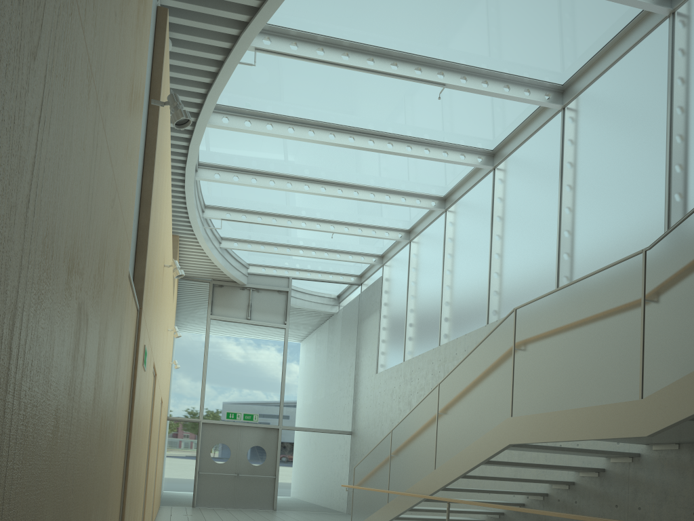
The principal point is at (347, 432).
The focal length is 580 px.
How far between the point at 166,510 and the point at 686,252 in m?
11.4

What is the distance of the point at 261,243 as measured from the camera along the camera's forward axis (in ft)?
43.1

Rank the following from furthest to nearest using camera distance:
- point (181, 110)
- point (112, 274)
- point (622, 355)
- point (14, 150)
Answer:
point (622, 355), point (181, 110), point (112, 274), point (14, 150)

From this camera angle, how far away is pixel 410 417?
7.48 m

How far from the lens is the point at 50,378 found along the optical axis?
129 cm

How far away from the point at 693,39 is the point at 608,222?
5.71ft

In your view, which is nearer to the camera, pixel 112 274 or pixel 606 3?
pixel 112 274

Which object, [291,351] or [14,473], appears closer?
[14,473]

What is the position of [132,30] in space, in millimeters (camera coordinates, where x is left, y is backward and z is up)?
(814, -2184, 1524)

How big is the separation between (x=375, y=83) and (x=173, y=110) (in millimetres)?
4812

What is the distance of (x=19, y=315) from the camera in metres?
1.02

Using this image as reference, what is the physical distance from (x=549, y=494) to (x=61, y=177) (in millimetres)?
6726

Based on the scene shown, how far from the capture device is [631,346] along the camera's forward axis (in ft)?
12.7

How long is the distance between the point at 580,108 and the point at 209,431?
10.4 metres

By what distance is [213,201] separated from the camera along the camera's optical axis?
35.8 ft

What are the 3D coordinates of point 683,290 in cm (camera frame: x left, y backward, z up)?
(-205, -350, 87)

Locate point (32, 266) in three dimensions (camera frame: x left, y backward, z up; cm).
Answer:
(59, -107, 31)

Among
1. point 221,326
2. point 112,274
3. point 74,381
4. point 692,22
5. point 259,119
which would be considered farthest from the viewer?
point 221,326

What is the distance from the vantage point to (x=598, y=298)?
421 cm

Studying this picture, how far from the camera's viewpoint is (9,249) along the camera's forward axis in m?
0.93

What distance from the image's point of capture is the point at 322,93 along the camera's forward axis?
24.7ft

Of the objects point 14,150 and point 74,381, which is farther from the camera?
point 74,381

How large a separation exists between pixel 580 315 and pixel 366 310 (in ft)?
35.5
